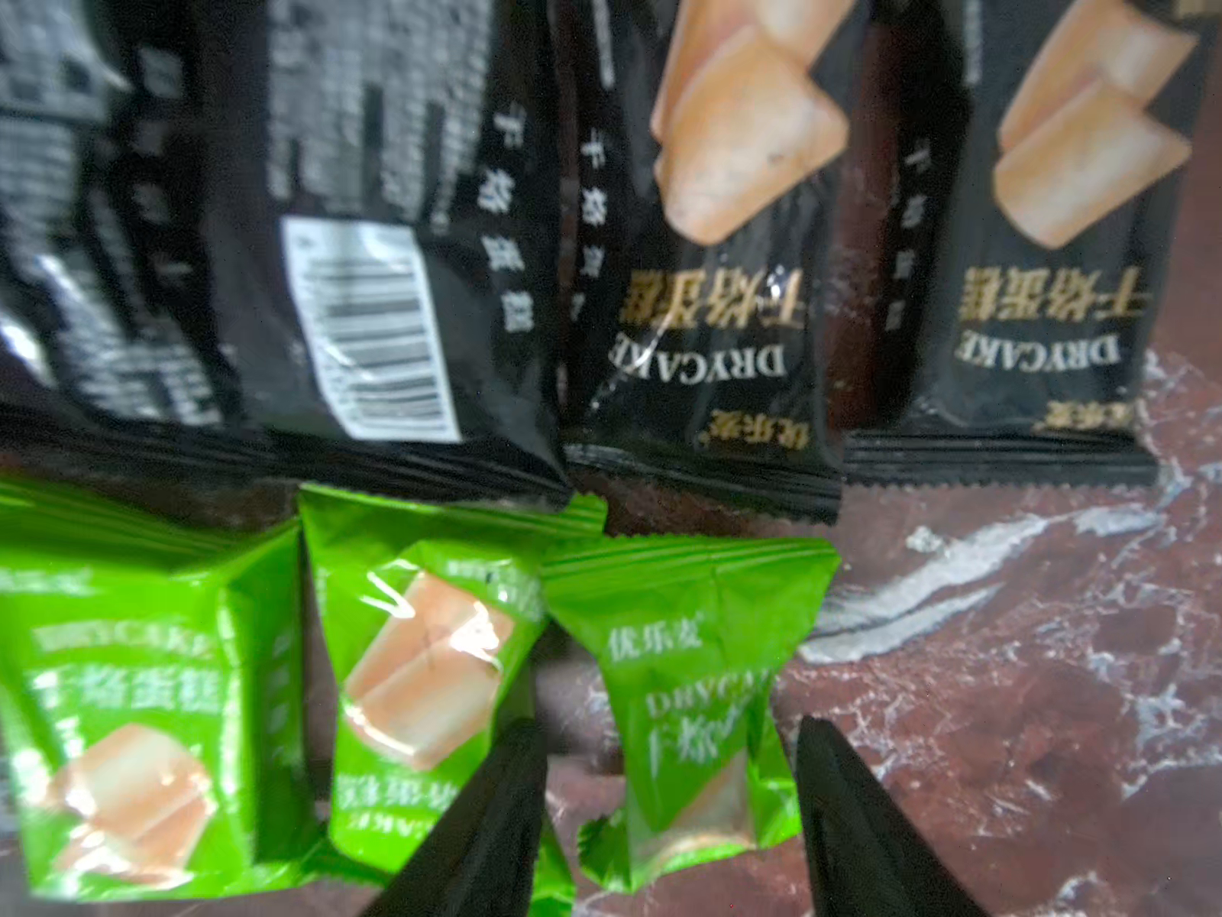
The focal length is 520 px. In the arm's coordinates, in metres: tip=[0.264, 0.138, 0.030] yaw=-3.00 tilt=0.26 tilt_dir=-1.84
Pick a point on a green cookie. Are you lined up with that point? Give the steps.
Green cookie: pixel (686, 635)
Going straight down, the gripper lands at: (671, 745)
Error right in the image ≈ 0.002 m
Error up in the image ≈ 0.025 m
Image right, in the arm's axes = (cos(yaw), sin(yaw)) = (cos(-3.00), sin(-3.00)) = (-0.990, -0.141)
Image up, in the arm's axes = (-sin(yaw), cos(yaw)) = (0.141, -0.990)
Move = error right × image right + error up × image up = 0.002 × (-0.990, -0.141) + 0.025 × (0.141, -0.990) = (0.002, -0.025) m
New position = tip + move = (0.264, 0.138) + (0.002, -0.025) = (0.266, 0.113) m
Length of the move = √(0.002² + (-0.025)²) = 0.025 m
Lined up (within 0.02 m)? 0.025 ≥ 0.02, so no
